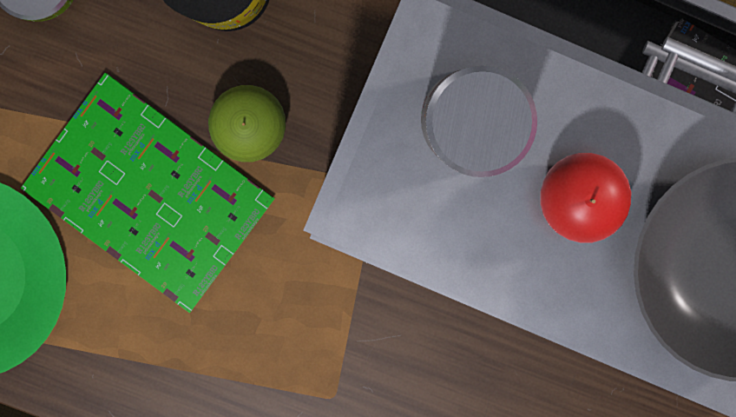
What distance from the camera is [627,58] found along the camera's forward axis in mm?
1339

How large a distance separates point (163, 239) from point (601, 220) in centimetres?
59.7

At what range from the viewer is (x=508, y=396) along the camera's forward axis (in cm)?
154.1

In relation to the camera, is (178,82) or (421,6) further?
(178,82)

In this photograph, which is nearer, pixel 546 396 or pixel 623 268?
pixel 623 268

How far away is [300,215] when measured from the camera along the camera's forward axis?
1.528 meters

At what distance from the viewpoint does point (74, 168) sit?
1.515m

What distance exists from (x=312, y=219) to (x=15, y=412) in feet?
4.334

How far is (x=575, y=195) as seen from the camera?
1050 millimetres

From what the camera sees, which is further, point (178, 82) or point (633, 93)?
point (178, 82)

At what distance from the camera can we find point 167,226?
151.9 cm

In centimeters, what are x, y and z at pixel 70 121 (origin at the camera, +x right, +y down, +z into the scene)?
(-29.9, -8.8, 151.2)

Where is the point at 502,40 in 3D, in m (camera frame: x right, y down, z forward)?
(0.098, -0.123, 1.100)

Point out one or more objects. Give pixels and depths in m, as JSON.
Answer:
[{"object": "book", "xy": [147, 193], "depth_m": 1.517}]

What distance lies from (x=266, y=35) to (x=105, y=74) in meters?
0.167

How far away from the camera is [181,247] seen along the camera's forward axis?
1521 millimetres

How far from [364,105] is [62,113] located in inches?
20.43

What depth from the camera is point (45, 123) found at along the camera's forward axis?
152.2 centimetres
